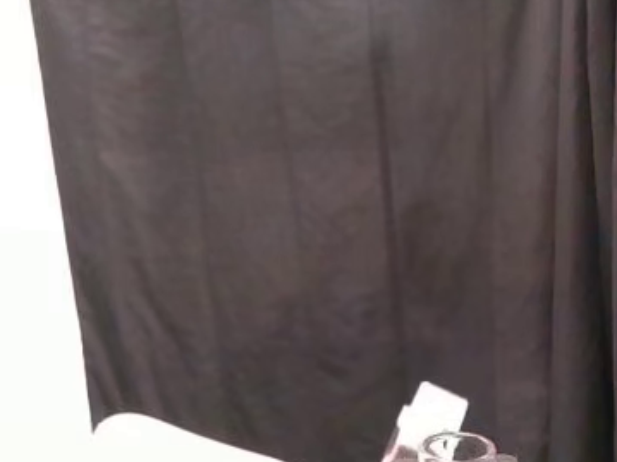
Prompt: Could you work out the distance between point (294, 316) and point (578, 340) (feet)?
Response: approx. 1.8 feet

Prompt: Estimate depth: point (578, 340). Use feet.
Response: approx. 3.1 feet

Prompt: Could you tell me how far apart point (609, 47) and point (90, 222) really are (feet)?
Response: approx. 3.4 feet

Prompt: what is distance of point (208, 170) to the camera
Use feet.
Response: approx. 4.4 feet

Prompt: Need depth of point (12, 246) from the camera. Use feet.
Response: approx. 5.4 feet

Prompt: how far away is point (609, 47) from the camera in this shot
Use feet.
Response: approx. 2.9 feet

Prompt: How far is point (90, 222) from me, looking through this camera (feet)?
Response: approx. 4.7 feet

